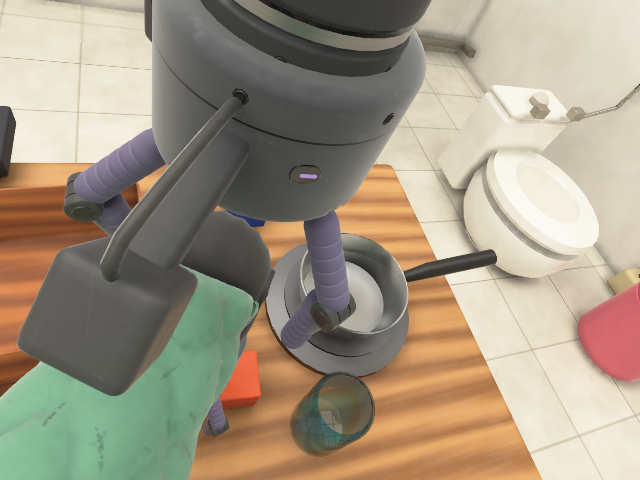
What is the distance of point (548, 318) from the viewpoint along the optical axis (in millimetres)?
1640

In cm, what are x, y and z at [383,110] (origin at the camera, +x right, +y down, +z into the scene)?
(1.7, -3.5, 11.0)

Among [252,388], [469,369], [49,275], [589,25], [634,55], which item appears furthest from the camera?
[589,25]

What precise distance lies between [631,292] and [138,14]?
2439mm

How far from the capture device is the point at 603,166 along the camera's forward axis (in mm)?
1927

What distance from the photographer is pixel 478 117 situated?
166.8 cm

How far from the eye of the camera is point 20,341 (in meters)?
0.080

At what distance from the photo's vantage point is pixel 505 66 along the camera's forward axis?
2.404 metres

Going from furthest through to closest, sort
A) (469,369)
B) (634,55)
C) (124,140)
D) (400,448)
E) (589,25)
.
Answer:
(589,25)
(634,55)
(124,140)
(469,369)
(400,448)

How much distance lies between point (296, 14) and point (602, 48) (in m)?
2.376

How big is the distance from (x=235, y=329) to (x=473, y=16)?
2925 mm

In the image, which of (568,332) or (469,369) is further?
(568,332)

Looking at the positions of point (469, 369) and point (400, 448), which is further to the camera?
point (469, 369)

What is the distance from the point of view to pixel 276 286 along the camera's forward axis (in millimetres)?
532

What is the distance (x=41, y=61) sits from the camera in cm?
165.3

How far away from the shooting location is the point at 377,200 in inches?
27.39

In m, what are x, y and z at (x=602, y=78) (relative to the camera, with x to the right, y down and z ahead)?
(1.307, -0.747, 1.905)

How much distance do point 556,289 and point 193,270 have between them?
74.04 inches

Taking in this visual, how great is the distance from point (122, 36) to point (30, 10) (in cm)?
38.3

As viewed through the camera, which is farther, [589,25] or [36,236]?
[589,25]

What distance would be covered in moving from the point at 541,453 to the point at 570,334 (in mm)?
527

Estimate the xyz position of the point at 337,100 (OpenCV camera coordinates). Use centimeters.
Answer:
(0.4, -3.4, 10.2)

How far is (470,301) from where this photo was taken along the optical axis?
1.575 m
